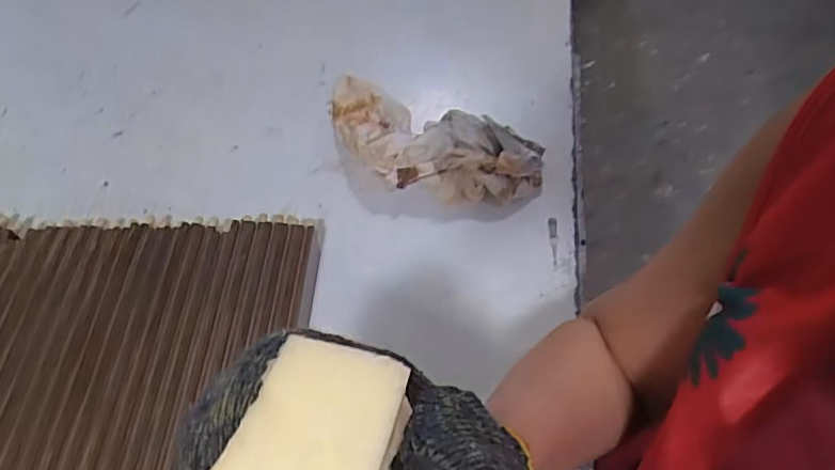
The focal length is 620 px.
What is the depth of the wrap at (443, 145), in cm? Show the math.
Edges: (331, 119), (542, 182)
Real size ≈ 23.7 cm
Size in pixels = sqrt((542 - 331)^2 + (182 - 119)^2) = 220 px
Depth = focal length * real size / size in pixels = 620 * 23.7 / 220 = 66.8 cm
